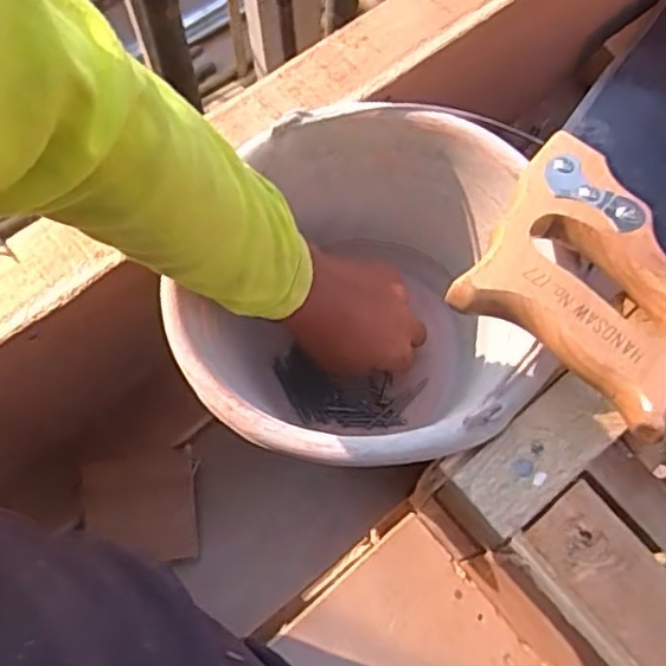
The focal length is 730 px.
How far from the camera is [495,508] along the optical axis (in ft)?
1.306

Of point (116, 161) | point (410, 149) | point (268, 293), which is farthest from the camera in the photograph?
point (410, 149)

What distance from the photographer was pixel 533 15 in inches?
22.12

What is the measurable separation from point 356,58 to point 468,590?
39.6cm

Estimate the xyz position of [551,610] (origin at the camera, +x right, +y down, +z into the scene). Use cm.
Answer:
(11.8, 14.9, 39.8)

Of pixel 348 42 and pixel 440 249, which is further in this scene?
pixel 440 249

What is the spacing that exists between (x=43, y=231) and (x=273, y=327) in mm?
187

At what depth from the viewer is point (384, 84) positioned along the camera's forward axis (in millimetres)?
505

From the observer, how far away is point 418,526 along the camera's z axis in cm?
56.5

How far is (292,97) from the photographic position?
1.648ft

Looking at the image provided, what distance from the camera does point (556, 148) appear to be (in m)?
0.457

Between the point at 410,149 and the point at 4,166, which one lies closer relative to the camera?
the point at 4,166

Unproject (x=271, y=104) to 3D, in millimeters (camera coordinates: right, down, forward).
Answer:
(-42, -157, 500)

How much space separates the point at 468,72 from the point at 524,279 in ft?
0.880

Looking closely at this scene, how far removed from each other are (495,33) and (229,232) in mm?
304

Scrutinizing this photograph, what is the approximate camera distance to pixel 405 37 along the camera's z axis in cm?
51.9

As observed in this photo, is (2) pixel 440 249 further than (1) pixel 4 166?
Yes

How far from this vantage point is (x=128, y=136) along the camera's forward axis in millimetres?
290

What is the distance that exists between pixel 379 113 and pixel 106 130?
10.12 inches

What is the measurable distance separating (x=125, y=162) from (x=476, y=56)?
360 mm

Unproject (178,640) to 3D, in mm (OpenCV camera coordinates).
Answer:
(-53, 105, 254)

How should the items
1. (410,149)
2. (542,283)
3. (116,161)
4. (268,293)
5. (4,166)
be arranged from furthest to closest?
(410,149), (268,293), (542,283), (116,161), (4,166)

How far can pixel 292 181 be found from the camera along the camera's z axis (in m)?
0.514
